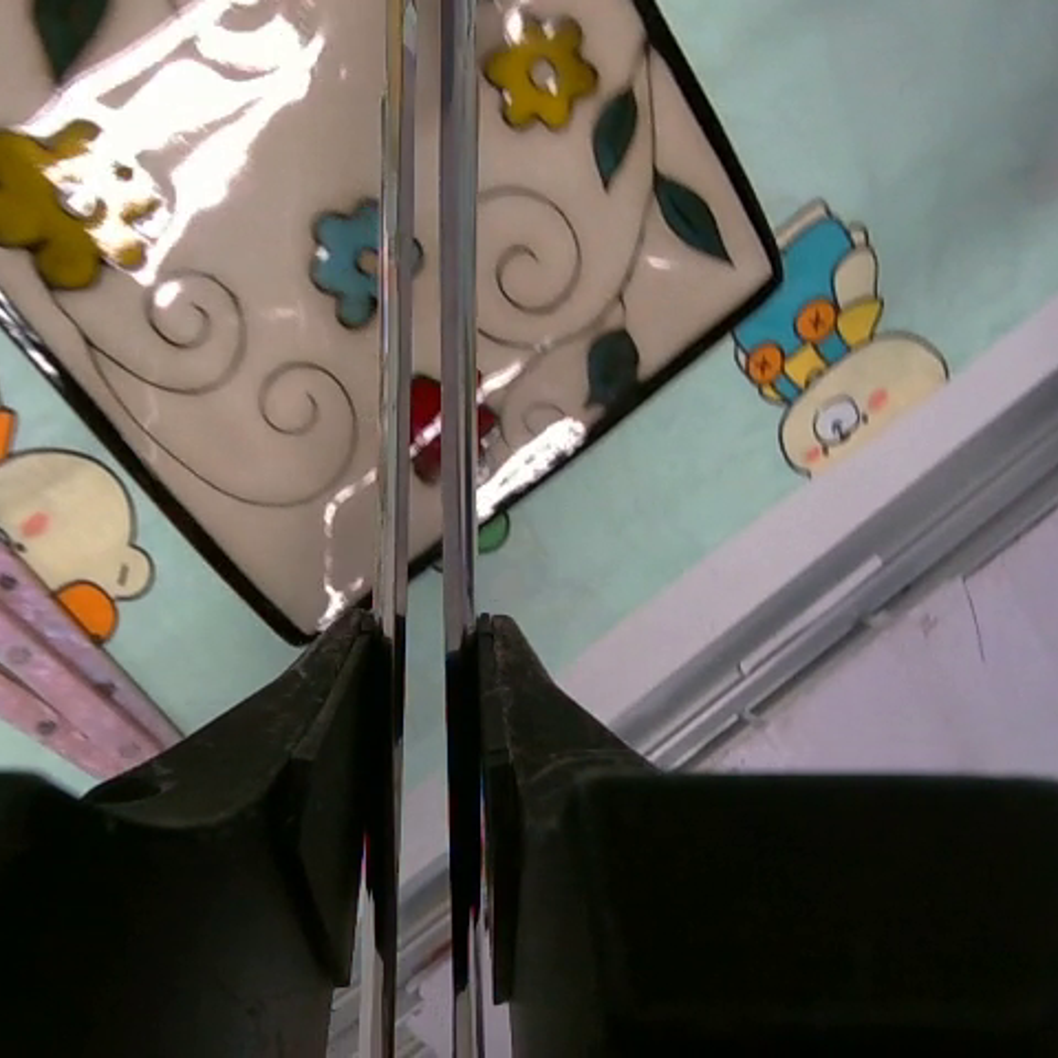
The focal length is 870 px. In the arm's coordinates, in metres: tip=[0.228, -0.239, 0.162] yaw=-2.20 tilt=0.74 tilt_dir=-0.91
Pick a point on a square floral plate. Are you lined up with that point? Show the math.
Square floral plate: pixel (146, 175)
Spot straight below the gripper: (340, 513)
Offset right in the image ≈ -0.054 m
Offset up in the image ≈ 0.102 m
Image right, in the arm's axes = (cos(yaw), sin(yaw)) = (cos(-2.20), sin(-2.20)) = (-0.589, -0.808)
Image up, in the arm's axes = (-sin(yaw), cos(yaw)) = (0.808, -0.589)
Move = offset right × image right + offset up × image up = -0.054 × (-0.589, -0.808) + 0.102 × (0.808, -0.589) = (0.114, -0.016) m
Goal = tip + move = (0.228, -0.239) + (0.114, -0.016) = (0.342, -0.255) m
Distance to move = √(0.114² + (-0.016)²) = 0.115 m
Lined up (within 0.02 m)? 0.115 ≥ 0.02, so no
